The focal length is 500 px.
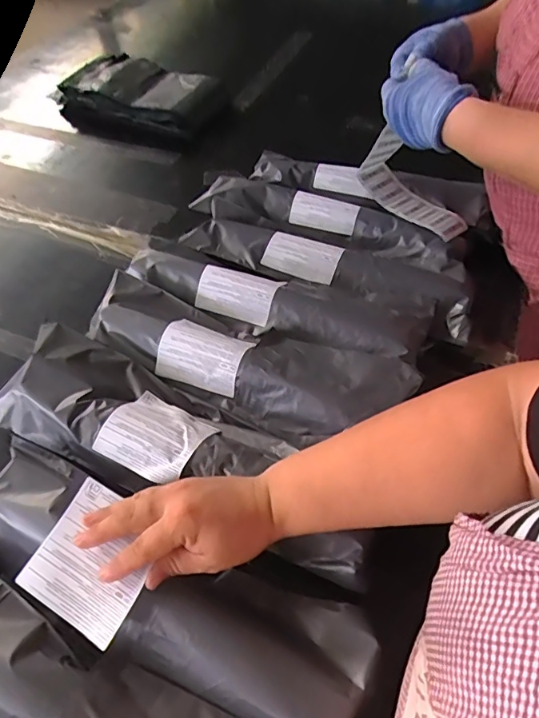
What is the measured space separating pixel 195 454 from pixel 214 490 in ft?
0.26

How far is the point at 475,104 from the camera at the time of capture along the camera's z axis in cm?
52.1

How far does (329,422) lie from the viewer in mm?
515

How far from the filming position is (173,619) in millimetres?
394

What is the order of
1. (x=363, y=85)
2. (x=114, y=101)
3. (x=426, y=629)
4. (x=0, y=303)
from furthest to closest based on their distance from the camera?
1. (x=363, y=85)
2. (x=114, y=101)
3. (x=0, y=303)
4. (x=426, y=629)

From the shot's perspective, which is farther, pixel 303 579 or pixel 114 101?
pixel 114 101

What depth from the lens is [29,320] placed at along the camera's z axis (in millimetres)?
661

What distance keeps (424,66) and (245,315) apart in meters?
0.34

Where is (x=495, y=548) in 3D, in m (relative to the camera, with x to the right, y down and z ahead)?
(0.115, 0.097, 0.257)

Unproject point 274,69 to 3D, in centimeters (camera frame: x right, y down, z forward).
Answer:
(1.1, -64.1, 111.0)

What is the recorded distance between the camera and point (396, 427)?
38.2 centimetres

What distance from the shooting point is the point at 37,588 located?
0.41 m

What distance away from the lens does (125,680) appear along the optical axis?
387mm

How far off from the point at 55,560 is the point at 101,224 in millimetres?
533

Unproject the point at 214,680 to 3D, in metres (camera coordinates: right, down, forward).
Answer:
(-0.041, 0.242, 0.378)

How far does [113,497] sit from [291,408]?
0.638 feet

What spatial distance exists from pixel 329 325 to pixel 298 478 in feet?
0.76

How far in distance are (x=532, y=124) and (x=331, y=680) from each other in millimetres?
540

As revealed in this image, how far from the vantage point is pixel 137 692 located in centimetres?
38.0

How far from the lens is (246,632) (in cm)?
40.0

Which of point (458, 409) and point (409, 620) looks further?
point (409, 620)

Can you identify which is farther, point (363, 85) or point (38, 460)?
point (363, 85)

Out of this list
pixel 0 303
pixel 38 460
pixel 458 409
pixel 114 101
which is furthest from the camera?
pixel 114 101
